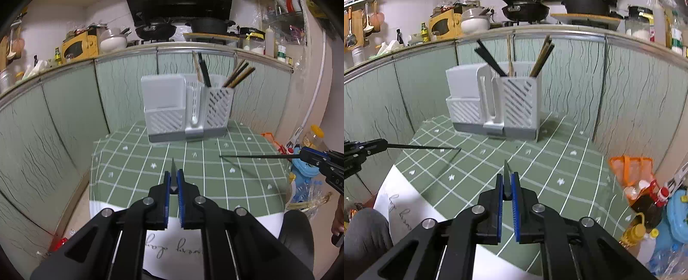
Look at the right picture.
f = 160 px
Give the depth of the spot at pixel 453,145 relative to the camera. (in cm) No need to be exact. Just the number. 39
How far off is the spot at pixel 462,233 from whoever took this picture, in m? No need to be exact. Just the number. 0.06
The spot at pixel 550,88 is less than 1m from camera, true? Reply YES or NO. YES
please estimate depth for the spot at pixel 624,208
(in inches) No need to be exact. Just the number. 10
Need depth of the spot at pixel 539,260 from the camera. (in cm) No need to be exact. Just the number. 17
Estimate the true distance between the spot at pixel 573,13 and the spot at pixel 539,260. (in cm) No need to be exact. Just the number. 97
